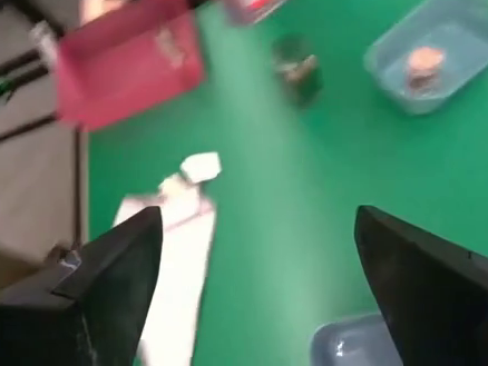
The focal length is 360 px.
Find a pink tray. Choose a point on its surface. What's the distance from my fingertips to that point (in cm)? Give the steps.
Where the fingertips would meet: pixel (268, 225), depth: about 10.9 cm
Pink tray: pixel (129, 63), depth: about 66.2 cm
Forward = object depth - fingertip depth = 66.2 - 10.9 = 55.3 cm
Right of the fingertips: about -19.9 cm
Down from the fingertips: about -20.1 cm
Distance = sqrt(forward^2 + right^2 + down^2) = sqrt(55.3^2 + (-19.9)^2 + (-20.1)^2) = 62.1 cm
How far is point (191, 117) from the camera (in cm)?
58.4
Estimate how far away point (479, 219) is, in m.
0.396
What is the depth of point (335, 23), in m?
0.555
